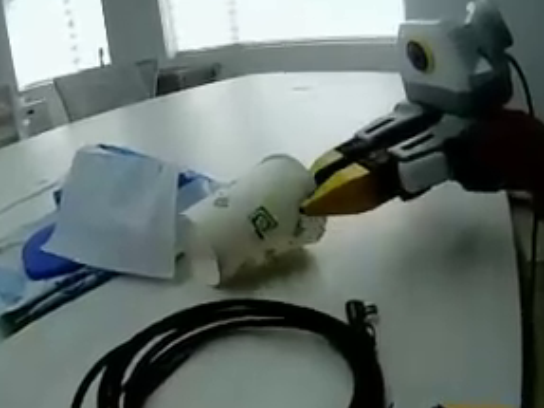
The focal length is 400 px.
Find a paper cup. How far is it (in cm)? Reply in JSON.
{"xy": [251, 219], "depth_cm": 24.8}
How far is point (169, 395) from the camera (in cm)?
18.4
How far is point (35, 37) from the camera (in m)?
3.80
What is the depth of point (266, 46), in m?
2.41
